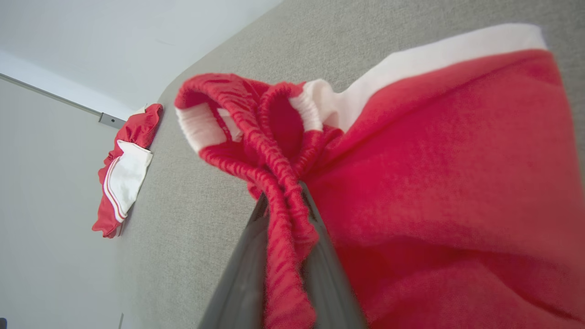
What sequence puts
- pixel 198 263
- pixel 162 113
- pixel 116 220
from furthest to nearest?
pixel 162 113 > pixel 116 220 > pixel 198 263

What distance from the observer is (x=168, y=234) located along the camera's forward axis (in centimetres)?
31.0

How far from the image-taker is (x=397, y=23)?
152 millimetres

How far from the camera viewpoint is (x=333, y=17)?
20.0 cm

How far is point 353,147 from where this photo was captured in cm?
13.3

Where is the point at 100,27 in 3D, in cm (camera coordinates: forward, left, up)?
(52.3, 48.1, 38.7)

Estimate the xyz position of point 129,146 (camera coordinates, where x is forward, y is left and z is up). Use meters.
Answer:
(0.445, 0.335, 0.073)

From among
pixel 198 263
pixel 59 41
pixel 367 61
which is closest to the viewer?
pixel 367 61

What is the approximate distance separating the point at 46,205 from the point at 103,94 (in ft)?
1.517

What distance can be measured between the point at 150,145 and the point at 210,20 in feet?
1.002

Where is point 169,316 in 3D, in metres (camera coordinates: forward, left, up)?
(0.267, 0.152, -0.165)

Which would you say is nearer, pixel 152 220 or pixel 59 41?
pixel 152 220

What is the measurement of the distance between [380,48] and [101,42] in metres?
0.761

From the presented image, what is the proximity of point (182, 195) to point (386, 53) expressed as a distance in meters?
0.286

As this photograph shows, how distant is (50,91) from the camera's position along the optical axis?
0.809 metres

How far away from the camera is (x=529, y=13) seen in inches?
3.99

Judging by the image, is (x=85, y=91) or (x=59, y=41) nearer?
(x=59, y=41)

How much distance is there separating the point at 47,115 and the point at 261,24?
1024 mm

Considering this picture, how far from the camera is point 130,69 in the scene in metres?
0.657

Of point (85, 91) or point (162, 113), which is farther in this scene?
point (85, 91)

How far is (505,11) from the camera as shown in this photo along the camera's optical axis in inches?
4.28

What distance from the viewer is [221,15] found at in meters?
0.465

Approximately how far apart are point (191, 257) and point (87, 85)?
899mm
